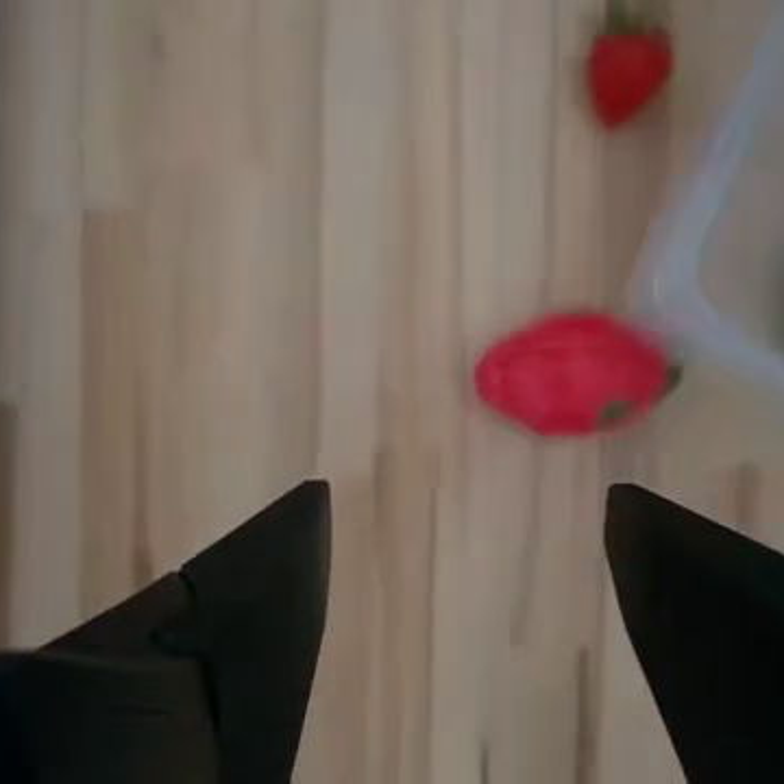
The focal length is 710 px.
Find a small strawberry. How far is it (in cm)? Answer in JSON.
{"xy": [630, 55], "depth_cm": 25.9}
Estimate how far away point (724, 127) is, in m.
0.29
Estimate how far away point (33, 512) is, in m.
0.26
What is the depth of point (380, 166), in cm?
27.3
